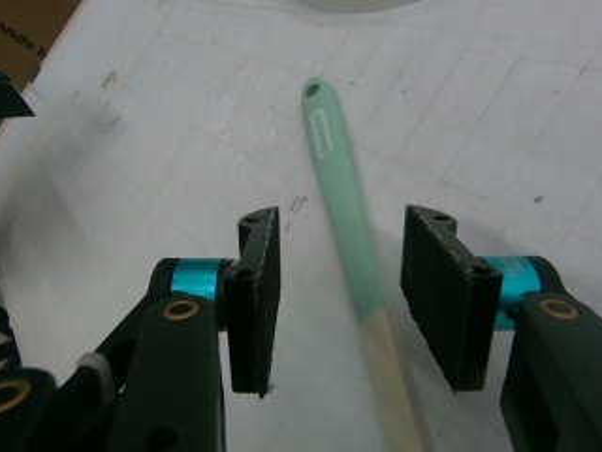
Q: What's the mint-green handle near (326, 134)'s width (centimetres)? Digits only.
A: 1.4
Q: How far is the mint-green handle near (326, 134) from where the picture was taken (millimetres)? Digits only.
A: 164
